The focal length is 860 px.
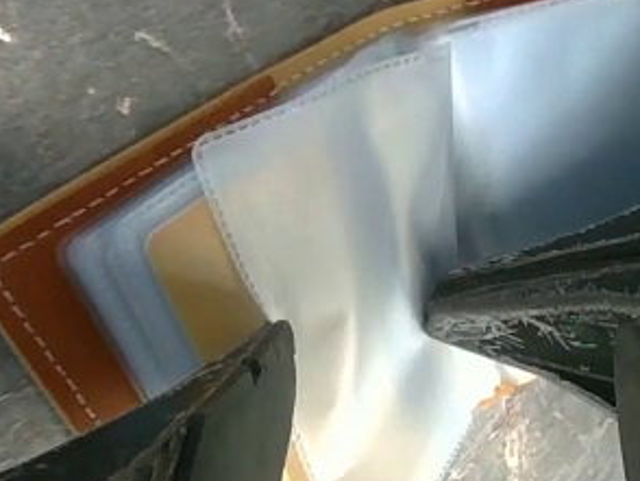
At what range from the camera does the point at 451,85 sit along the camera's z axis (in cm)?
16.1

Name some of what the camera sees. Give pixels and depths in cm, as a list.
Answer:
- tan-gold credit card (205, 284): 14.3 cm

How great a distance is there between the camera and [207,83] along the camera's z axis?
14.7 centimetres

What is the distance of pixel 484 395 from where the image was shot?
0.21 meters

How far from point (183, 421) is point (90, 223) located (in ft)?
0.14

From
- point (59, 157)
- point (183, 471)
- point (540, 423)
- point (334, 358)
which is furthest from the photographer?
point (540, 423)

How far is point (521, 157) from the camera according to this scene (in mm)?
170

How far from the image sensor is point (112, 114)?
138mm

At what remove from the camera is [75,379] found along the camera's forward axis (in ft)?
0.45

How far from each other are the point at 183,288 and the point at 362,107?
0.143ft

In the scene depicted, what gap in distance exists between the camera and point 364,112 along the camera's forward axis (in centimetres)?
15.2

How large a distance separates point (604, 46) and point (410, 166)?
0.04 m

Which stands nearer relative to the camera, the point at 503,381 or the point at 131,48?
the point at 131,48

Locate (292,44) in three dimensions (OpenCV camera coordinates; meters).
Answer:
(-0.005, -0.035, 0.155)

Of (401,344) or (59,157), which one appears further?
(401,344)

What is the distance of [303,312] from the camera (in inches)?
6.17

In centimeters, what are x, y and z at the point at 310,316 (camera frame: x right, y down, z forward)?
(-0.1, 1.4, 15.8)

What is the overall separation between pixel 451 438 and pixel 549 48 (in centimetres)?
9.2
